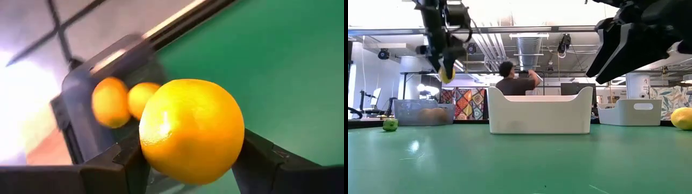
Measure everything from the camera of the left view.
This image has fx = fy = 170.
Input: Where along the depth axis is the orange-yellow citrus fruit at (190, 129), counting from the camera?
Output: Seen from the camera, the orange-yellow citrus fruit at (190, 129) lies at a depth of 6.7 centimeters.
Input: How wide is the orange-yellow citrus fruit at (190, 129), so I know how far to open the claw?
Output: The orange-yellow citrus fruit at (190, 129) is roughly 4.6 centimeters across.
